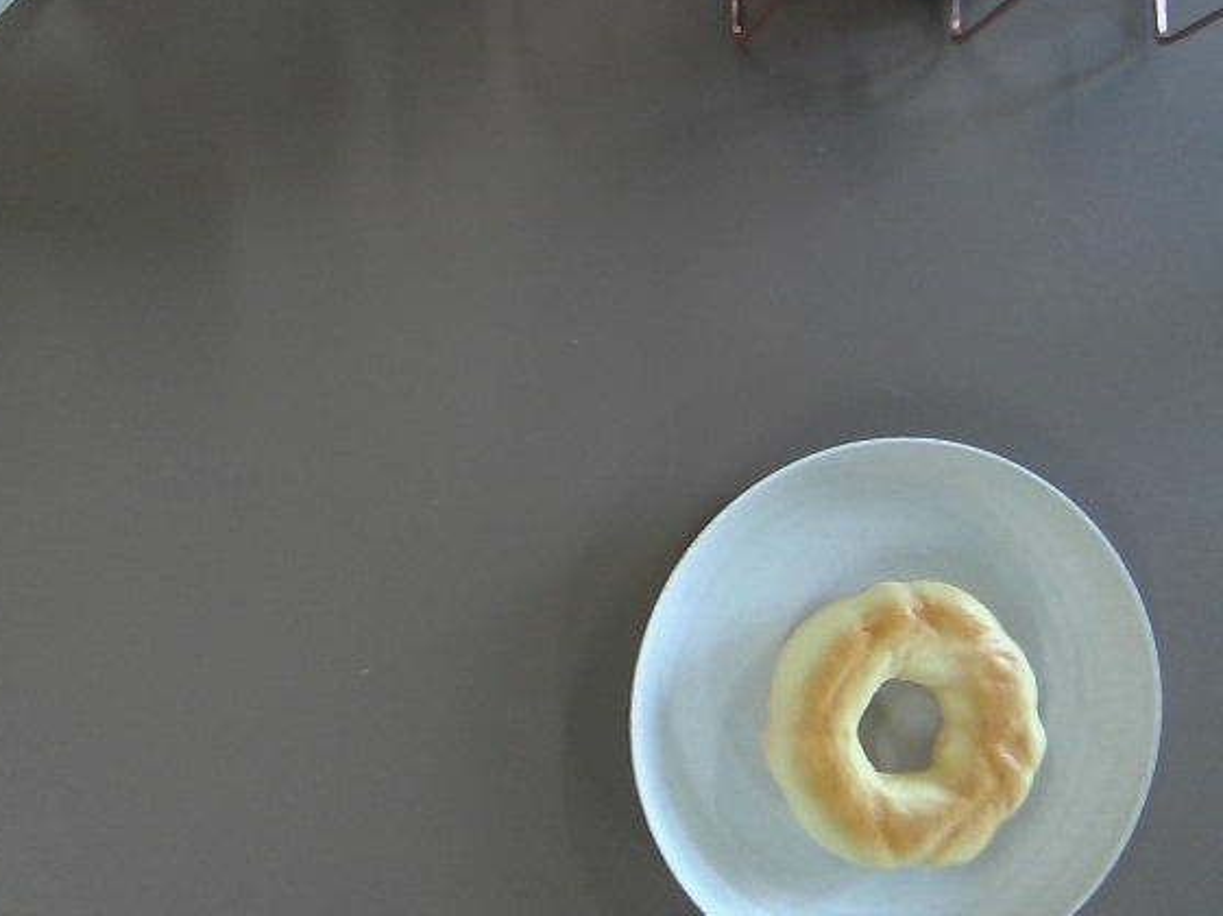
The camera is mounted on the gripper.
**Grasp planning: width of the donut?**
10.0 cm

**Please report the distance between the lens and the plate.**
38.9 cm

